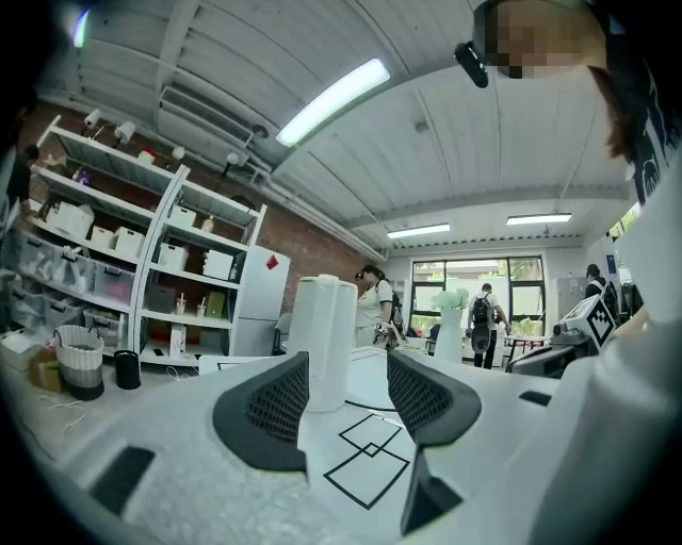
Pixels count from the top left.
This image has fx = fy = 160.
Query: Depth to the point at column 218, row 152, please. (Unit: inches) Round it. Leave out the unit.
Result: 55
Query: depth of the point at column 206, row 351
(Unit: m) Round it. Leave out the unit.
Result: 1.32
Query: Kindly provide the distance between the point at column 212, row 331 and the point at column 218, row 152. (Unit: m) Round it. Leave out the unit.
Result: 2.22
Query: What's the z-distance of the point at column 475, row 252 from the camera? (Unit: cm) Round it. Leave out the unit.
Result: 334
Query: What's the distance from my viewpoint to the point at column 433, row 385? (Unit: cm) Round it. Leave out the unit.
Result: 5
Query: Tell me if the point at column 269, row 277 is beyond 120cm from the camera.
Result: Yes.
